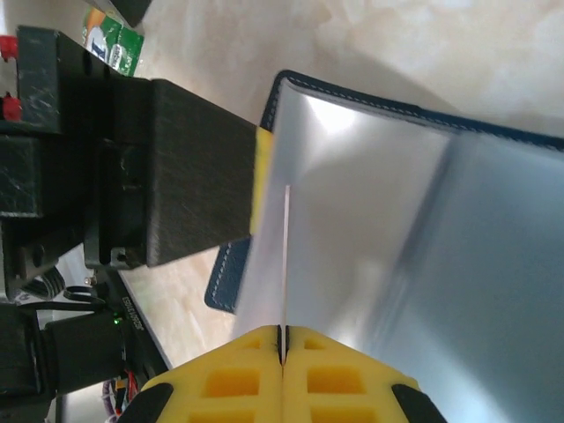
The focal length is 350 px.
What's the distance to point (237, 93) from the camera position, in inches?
~7.8 inches
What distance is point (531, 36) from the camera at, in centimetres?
~9.7 centimetres
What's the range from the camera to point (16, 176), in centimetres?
~8.0 centimetres
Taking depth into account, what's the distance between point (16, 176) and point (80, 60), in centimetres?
~3.4 centimetres
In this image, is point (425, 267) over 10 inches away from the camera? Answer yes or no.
no
